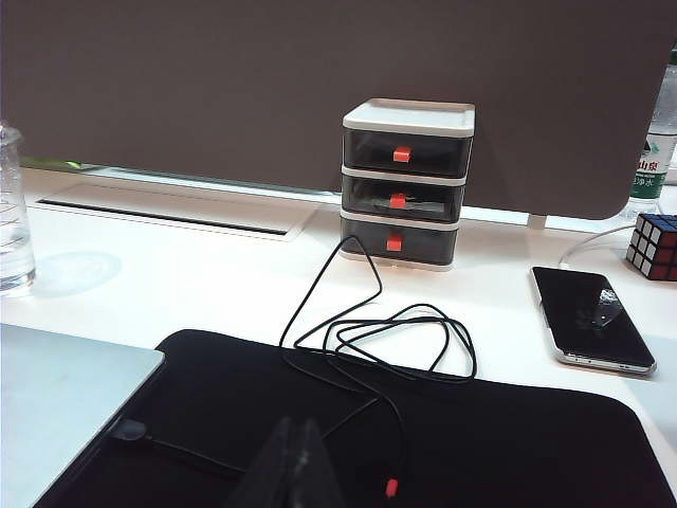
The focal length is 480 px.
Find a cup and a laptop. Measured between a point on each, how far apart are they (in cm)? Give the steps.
Cup: pixel (13, 212), depth ≈ 43.6 cm
Laptop: pixel (63, 406), depth ≈ 29.9 cm
Offset in the image plane ≈ 18.2 cm
Depth offset = 43.6 − 29.9 = 13.7 cm
Straight-line distance = √(offset in the image plane² + depth offset²) = √(18.2² + 13.7²) = 22.8 cm
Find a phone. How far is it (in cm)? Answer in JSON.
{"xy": [591, 319], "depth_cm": 43.0}
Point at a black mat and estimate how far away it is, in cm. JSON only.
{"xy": [476, 434], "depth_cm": 30.9}
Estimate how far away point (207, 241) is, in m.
0.580
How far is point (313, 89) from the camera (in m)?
0.645
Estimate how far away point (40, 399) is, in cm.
30.4
